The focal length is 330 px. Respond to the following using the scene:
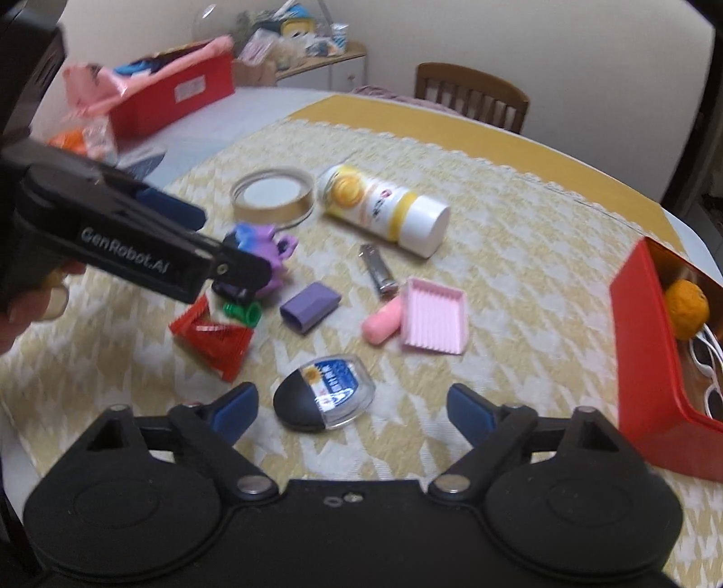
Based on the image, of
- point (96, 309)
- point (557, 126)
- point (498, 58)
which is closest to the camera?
point (96, 309)

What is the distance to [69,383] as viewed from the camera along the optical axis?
175mm

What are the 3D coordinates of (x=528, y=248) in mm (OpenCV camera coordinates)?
(164, -57, 284)

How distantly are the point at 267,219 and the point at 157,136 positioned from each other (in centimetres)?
42.2

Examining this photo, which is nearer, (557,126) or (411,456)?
(411,456)

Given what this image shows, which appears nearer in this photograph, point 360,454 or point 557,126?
point 360,454

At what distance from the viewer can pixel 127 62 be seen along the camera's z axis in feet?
1.688

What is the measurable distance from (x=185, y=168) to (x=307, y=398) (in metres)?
0.370

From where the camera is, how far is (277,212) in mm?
269

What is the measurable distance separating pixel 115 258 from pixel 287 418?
0.371 ft

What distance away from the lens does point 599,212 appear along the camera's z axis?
349 mm

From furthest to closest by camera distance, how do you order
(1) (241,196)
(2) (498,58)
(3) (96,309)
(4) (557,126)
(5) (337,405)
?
(4) (557,126), (2) (498,58), (1) (241,196), (3) (96,309), (5) (337,405)

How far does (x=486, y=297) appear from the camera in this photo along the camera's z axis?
0.241m

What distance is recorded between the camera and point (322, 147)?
0.399 metres

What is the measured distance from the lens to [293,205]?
27.3cm

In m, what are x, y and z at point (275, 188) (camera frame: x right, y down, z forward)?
(-0.072, -0.111, 0.292)

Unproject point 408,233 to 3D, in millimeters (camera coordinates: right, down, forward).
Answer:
(41, -56, 243)

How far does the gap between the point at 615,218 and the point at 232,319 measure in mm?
474

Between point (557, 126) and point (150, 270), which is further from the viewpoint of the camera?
point (557, 126)

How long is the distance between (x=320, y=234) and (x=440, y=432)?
0.187m

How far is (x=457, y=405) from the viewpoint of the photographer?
125 millimetres

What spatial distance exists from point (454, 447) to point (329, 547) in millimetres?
145

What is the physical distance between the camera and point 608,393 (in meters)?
0.187
